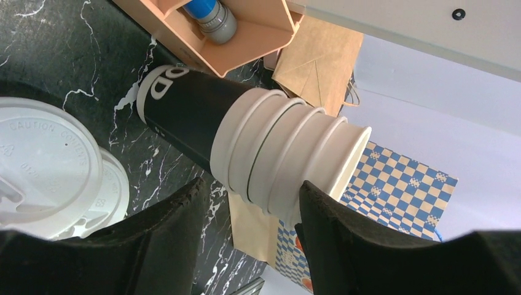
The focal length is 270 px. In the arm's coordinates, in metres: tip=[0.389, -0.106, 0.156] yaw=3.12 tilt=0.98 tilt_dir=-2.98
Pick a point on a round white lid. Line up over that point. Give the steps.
Round white lid: at (49, 150)
Spot straight below the gripper: (105, 105)
Error right in the picture ≈ -0.054 m
Error up in the picture ≈ 0.007 m, ignoring height (the point only appears below the landing spot because of the viewpoint)
Picture right, in the arm's axes = (cos(yaw), sin(yaw)) = (cos(3.12), sin(3.12)) = (-1.000, 0.022)
Picture up, in the arm's axes = (-sin(yaw), cos(yaw)) = (-0.022, -1.000)
Move = error right × picture right + error up × picture up = -0.054 × (-1.000, 0.022) + 0.007 × (-0.022, -1.000) = (0.054, -0.008) m
New position = tip + move = (0.389, -0.106) + (0.054, -0.008) = (0.443, -0.114) m
Length of the move = √(0.054² + (-0.008)²) = 0.055 m
Lined up to begin with (within 0.02 m)? 0.055 ≥ 0.02, so no
